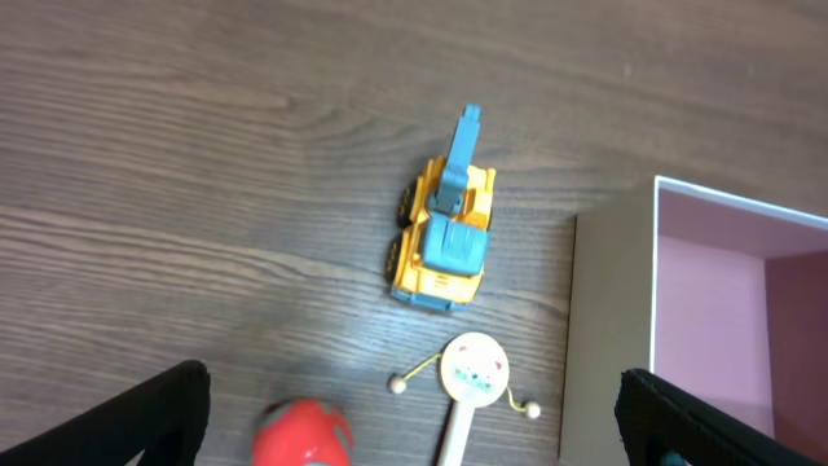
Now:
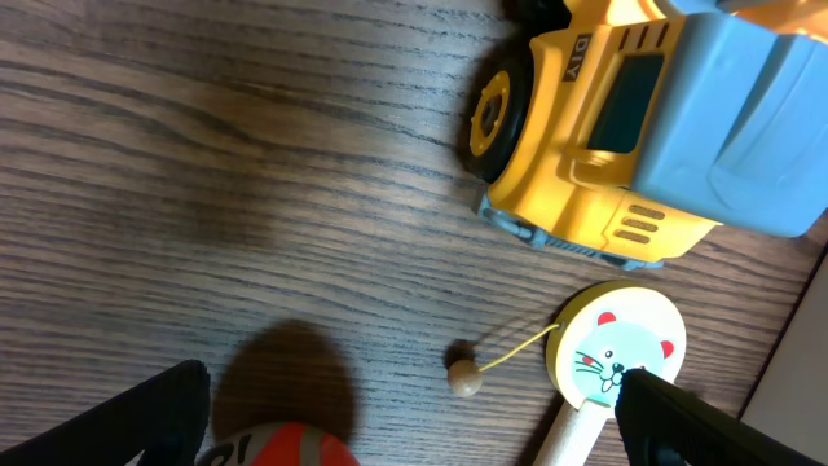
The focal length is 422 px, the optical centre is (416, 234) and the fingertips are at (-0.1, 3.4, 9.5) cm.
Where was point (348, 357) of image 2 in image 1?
[340, 377]
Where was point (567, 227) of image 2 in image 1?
[418, 286]
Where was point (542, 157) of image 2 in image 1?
[405, 263]
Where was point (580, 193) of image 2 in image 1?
[419, 273]
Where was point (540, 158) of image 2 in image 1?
[405, 264]
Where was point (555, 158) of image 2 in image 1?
[408, 262]
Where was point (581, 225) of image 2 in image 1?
[422, 285]
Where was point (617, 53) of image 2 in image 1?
[419, 229]
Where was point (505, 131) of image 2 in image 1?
[395, 259]
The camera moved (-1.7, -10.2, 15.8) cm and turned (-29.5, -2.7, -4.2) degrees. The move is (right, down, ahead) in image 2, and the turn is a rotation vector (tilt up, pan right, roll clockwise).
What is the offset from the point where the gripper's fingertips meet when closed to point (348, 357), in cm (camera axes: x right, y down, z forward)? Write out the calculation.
In image 1: (340, 377)
Lens distortion: small
With the camera's turn undone = (340, 377) rotated by (29.5, 2.7, 4.2) degrees = (361, 149)
Shift in y = 149 − 357 = -208 px
Pixels from centre = 149 − 234 = -85 px
Depth = (focal length × move down − pixels from centre × move ahead) ÷ shift = (422 × (-10.2) − (-85) × 15.8) ÷ (-208) = (-4304.4 − (-1343)) ÷ (-208) = -2961.4 ÷ (-208) = 14.2 cm
Right of the camera = (x − centre x) × depth ÷ focal length = (348 − 416) × 14.2 ÷ 422 = -2.3 cm
Down from the camera = (y − centre y) × depth ÷ focal length = (357 − 234) × 14.2 ÷ 422 = 4.1 cm
Offset = (right, down, depth) − fingertips = (-2.3, 4.1, 14.2) − (-0.1, 3.4, 9.5) = (-2.2, 0.7, 4.7) cm
Would closing now pinch that exact spot? no
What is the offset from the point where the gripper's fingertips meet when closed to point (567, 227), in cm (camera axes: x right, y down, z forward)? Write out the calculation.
In image 1: (418, 286)
Lens distortion: small
With the camera's turn undone = (418, 286) rotated by (29.5, 2.7, 4.2) degrees = (444, 60)
Shift in y = 60 − 227 = -167 px
Pixels from centre = 60 − 234 = -174 px
Depth = (focal length × move down − pixels from centre × move ahead) ÷ shift = (422 × (-10.2) − (-174) × 15.8) ÷ (-167) = (-4304.4 − (-2749.2)) ÷ (-167) = -1555.2 ÷ (-167) = 9.3 cm
Right of the camera = (x − centre x) × depth ÷ focal length = (567 − 416) × 9.3 ÷ 422 = 3.3 cm
Down from the camera = (y − centre y) × depth ÷ focal length = (227 − 234) × 9.3 ÷ 422 = -0.2 cm
Offset = (right, down, depth) − fingertips = (3.3, -0.2, 9.3) − (-0.1, 3.4, 9.5) = (3.4, -3.6, -0.2) cm
Would closing now pinch that exact spot? no
